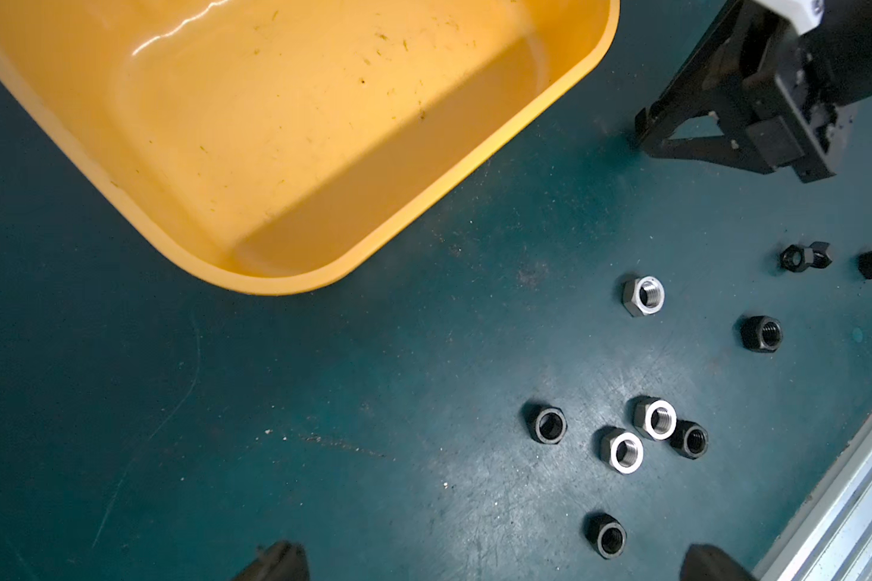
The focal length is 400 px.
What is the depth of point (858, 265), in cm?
33.4
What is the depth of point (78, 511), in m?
0.183
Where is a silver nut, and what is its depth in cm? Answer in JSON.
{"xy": [622, 447], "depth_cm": 26.0}
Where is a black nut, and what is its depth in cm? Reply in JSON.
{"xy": [760, 331], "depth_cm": 28.4}
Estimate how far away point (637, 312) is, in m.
0.263
